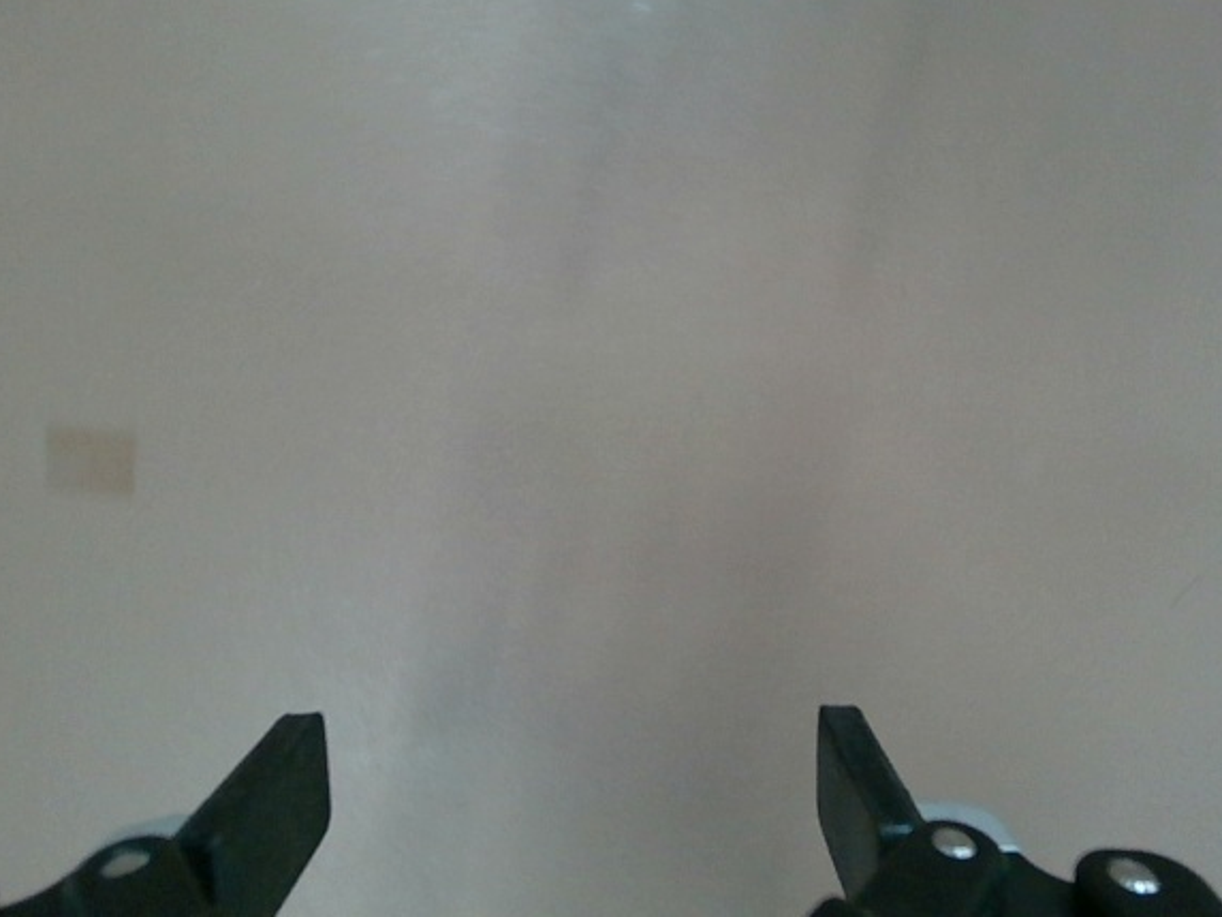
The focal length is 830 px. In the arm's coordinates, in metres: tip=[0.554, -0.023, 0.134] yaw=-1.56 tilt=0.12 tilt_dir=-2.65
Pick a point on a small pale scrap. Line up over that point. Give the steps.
Small pale scrap: at (84, 458)
Where the gripper would land: (579, 510)
Offset right in the image ≈ -0.170 m
Offset up in the image ≈ 0.027 m
Image right, in the arm's axes = (cos(yaw), sin(yaw)) = (cos(-1.56), sin(-1.56)) = (0.011, -1.000)
Image up, in the arm's axes = (-sin(yaw), cos(yaw)) = (1.000, 0.011)
Move = offset right × image right + offset up × image up = -0.170 × (0.011, -1.000) + 0.027 × (1.000, 0.011) = (0.025, 0.170) m
Goal = tip + move = (0.554, -0.023) + (0.025, 0.170) = (0.579, 0.147) m
Length of the move = √(0.025² + 0.170²) = 0.172 m
Lined up already (within 0.02 m)? 0.172 ≥ 0.02, so no
